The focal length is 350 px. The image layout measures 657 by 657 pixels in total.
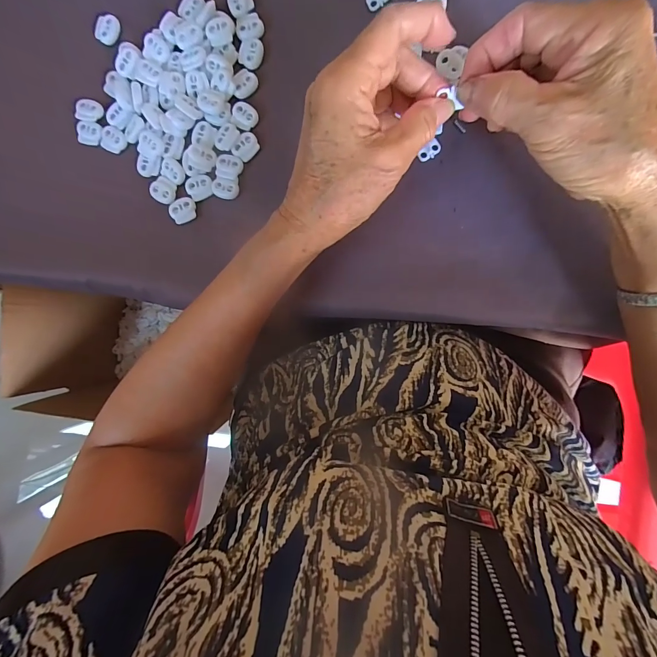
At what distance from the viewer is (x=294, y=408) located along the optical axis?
28.4cm

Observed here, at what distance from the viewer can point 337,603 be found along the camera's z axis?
0.468 feet

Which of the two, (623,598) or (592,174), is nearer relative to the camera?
(623,598)

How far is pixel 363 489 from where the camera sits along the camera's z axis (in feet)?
0.614

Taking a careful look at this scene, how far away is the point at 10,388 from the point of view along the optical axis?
57.2 cm

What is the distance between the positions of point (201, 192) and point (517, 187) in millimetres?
248

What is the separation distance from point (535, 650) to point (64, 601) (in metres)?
0.199

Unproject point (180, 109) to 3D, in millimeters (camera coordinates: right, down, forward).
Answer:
(-117, -174, 277)

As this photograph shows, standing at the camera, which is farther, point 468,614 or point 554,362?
point 554,362

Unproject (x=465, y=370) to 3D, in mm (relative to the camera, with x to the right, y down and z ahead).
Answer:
(107, 33, 274)

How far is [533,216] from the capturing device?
266 mm

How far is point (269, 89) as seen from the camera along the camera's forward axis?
0.926ft

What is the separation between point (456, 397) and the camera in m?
0.254

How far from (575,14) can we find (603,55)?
26 mm

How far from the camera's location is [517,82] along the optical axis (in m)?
0.180

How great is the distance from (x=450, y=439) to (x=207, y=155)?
28.1cm

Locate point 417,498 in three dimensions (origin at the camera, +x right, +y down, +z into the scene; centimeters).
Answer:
(4.7, 9.0, 18.6)

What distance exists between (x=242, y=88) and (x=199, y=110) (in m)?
0.039

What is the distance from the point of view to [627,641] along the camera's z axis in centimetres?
14.1

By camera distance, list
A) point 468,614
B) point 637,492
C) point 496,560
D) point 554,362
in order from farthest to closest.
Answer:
point 554,362
point 637,492
point 496,560
point 468,614

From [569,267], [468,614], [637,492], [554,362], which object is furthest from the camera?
[554,362]

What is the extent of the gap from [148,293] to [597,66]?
33.3 cm

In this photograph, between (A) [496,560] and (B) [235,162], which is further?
(B) [235,162]
